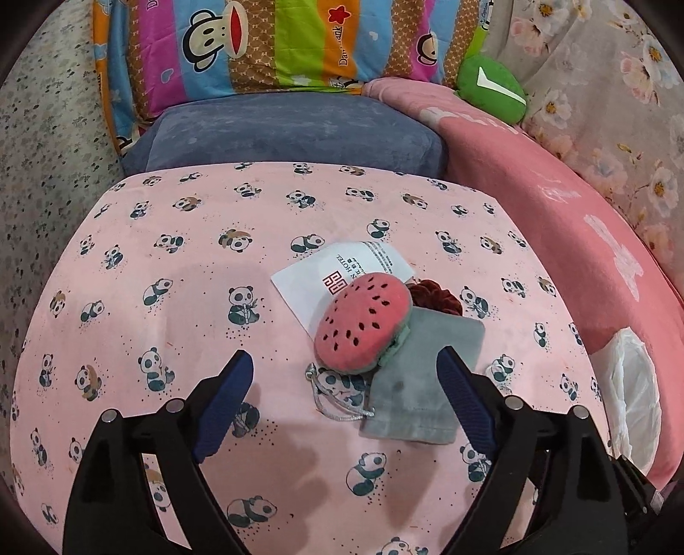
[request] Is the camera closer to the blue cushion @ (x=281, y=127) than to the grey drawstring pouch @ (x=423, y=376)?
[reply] No
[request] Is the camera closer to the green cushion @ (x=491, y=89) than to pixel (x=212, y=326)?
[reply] No
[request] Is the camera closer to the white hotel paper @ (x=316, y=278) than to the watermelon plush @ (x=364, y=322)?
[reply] No
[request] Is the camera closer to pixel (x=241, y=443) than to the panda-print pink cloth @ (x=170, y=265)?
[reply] Yes
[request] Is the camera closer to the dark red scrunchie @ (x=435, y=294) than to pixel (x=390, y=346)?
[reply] No
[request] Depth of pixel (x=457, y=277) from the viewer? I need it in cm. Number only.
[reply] 25
